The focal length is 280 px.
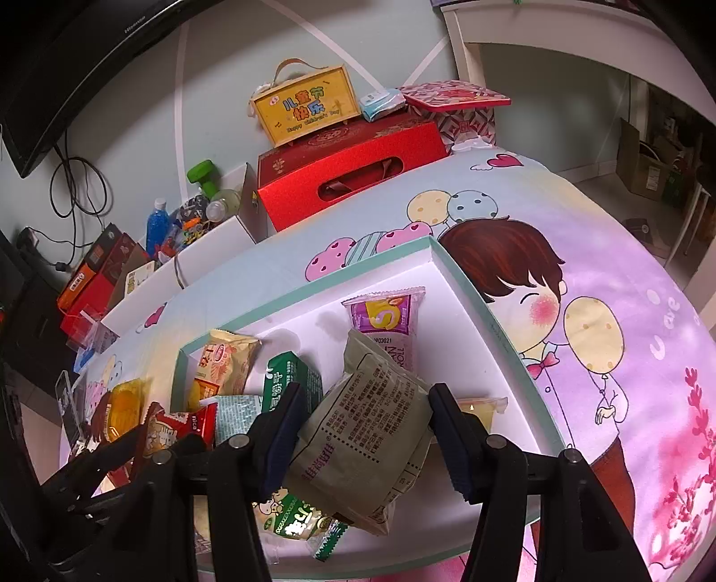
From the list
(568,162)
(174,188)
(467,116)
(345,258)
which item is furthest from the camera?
(568,162)

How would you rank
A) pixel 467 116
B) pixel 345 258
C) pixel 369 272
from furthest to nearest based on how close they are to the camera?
1. pixel 467 116
2. pixel 345 258
3. pixel 369 272

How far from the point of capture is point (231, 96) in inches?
16.63

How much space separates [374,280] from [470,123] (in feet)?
1.571

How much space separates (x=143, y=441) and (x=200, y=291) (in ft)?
0.853

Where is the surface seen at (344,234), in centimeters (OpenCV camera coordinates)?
(-2.2, -9.7, 31.7)

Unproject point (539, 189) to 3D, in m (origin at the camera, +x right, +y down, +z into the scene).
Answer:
(0.211, -0.152, 0.254)

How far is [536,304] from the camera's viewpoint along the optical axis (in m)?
0.185

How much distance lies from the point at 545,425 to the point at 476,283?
12.9 centimetres

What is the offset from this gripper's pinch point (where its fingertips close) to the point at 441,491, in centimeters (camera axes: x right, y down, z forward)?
(4.8, 7.3, 1.3)

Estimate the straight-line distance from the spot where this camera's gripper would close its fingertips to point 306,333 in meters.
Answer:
0.132

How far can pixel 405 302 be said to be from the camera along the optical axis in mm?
197

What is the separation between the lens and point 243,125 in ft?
1.601

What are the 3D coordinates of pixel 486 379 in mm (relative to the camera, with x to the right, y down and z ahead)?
(86, 44, 175)

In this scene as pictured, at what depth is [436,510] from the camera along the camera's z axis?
136mm

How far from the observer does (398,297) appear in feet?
0.658

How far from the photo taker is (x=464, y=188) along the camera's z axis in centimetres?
28.7

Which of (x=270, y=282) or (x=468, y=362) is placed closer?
(x=468, y=362)

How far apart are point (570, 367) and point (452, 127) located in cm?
52.3

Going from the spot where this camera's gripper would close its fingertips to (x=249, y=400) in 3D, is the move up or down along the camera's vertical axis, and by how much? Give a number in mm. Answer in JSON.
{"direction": "down", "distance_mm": 26}

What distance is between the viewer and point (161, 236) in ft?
1.757

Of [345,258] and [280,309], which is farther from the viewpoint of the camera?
[345,258]

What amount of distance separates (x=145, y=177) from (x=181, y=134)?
0.150m

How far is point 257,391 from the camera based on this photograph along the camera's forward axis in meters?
0.228

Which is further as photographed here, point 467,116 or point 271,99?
point 467,116

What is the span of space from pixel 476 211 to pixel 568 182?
16.2cm

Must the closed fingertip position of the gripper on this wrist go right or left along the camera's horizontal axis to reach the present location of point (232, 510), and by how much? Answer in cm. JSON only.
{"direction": "left", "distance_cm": 3.1}
